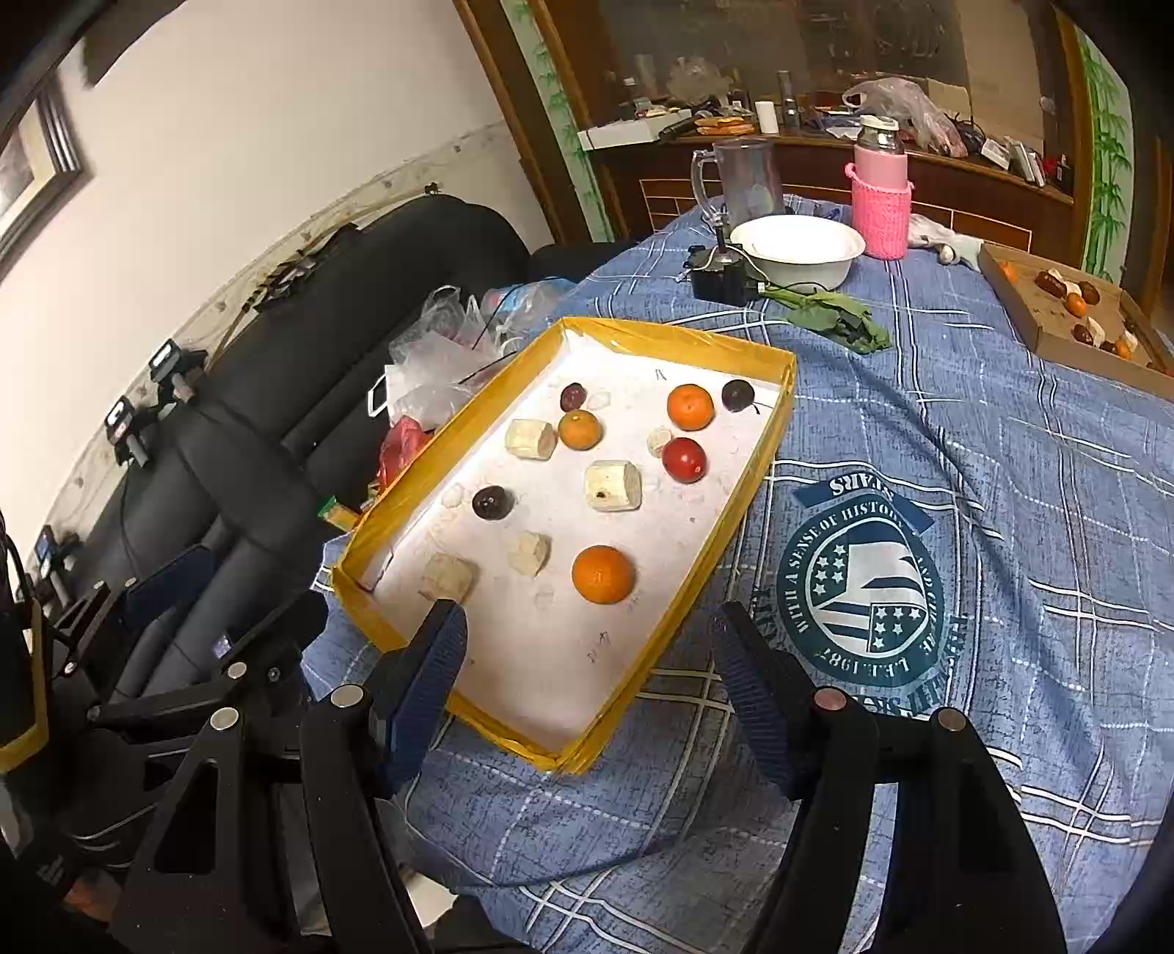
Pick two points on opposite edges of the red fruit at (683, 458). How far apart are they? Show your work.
Physical size ≈ 3.2 cm
Edge pixels: (671, 441), (699, 480)
Apparent size = √((699 − 671)² + (480 − 441)²) = 48 px
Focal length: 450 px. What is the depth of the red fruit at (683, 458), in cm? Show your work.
Depth = focal length × physical size / apparent size = 450 × 3.2 / 48 = 30.0 cm
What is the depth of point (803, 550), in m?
0.248
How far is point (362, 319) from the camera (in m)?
0.906
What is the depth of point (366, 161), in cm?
93.1
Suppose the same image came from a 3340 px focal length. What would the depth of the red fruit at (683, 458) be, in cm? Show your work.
Depth = focal length × physical size / apparent size = 3340 × 3.2 / 48 = 222.7 cm
